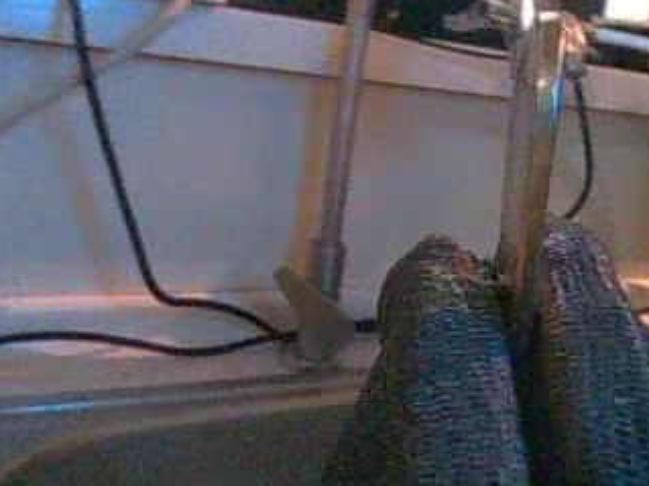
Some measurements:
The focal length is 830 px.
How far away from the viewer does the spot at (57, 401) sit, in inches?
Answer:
~19.4 in
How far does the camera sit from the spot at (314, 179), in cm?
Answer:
~59.4 cm
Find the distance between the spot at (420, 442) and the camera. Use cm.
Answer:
~6.3 cm
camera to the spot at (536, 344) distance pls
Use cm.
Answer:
~7.5 cm
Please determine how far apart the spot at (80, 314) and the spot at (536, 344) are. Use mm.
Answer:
~507 mm
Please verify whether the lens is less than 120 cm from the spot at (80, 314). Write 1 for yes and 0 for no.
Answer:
1
